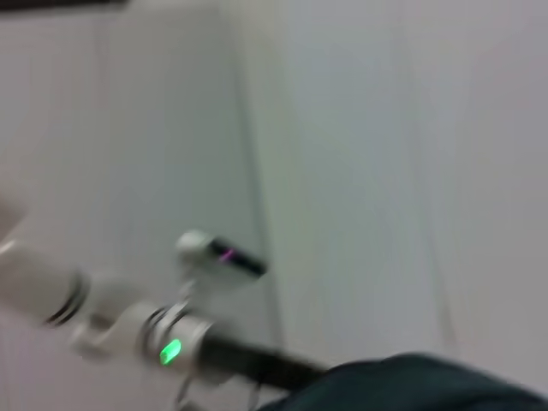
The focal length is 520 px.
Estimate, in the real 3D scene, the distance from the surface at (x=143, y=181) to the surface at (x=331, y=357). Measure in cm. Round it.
approximately 61 cm
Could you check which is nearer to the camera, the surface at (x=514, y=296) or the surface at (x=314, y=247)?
the surface at (x=514, y=296)
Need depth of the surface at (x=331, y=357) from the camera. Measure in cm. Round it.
approximately 109 cm
